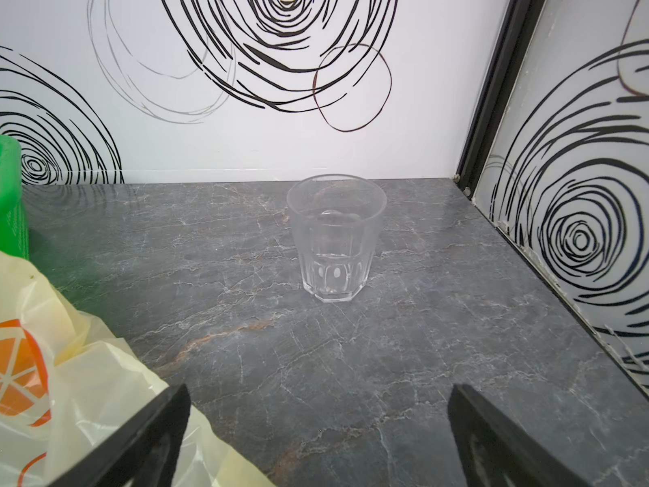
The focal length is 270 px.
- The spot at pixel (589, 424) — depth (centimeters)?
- Depth: 18cm.
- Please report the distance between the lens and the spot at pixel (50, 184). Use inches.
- Estimated at 19in.
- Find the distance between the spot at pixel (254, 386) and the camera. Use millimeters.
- About 199mm.
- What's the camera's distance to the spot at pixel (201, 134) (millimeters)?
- The camera is 451mm from the spot at pixel (201, 134).
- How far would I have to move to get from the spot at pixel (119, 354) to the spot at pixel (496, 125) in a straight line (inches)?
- Around 21in.
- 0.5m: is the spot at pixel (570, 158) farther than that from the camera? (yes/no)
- No
